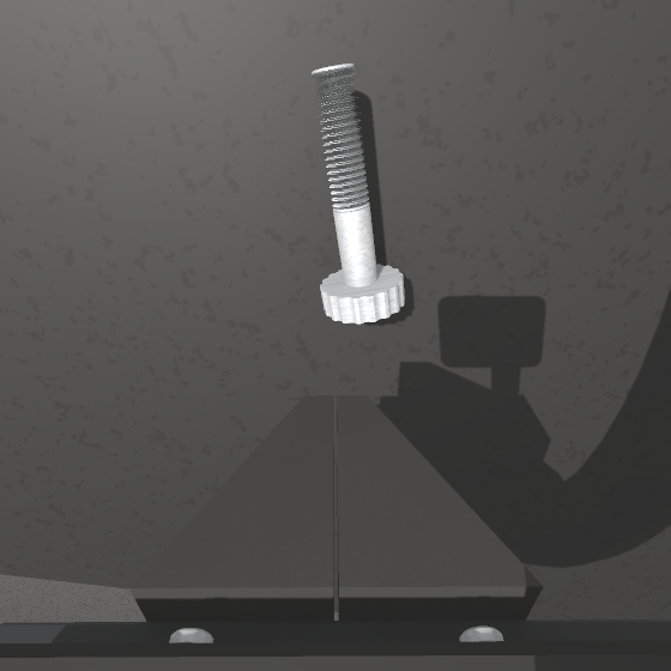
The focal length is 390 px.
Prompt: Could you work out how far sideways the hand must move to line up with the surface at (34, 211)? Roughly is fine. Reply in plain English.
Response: Approximately 14 cm left.

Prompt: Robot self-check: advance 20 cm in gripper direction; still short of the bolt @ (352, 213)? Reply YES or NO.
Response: NO

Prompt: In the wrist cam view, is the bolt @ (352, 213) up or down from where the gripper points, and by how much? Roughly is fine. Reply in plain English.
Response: Target offset 3 cm up.

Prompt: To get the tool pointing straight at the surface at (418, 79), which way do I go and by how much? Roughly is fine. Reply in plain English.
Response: Needs 3 cm right and 7 cm up to point at the surface at (418, 79).

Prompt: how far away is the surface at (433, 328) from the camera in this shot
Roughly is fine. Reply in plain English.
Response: Somewhere near 22 cm.

